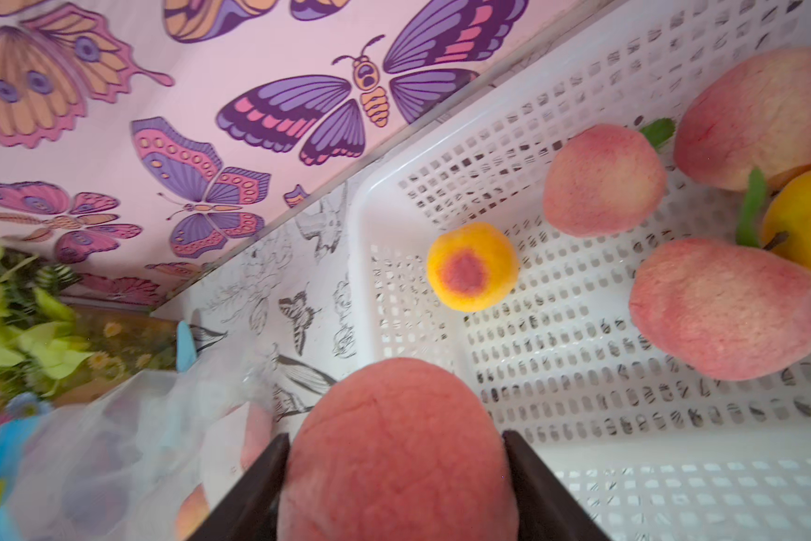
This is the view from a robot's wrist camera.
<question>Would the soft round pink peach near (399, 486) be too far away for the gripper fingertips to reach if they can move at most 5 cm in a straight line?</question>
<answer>No</answer>
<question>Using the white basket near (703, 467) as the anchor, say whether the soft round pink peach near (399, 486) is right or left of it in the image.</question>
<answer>Left</answer>
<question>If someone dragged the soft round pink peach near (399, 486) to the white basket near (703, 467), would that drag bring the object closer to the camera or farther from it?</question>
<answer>Farther</answer>
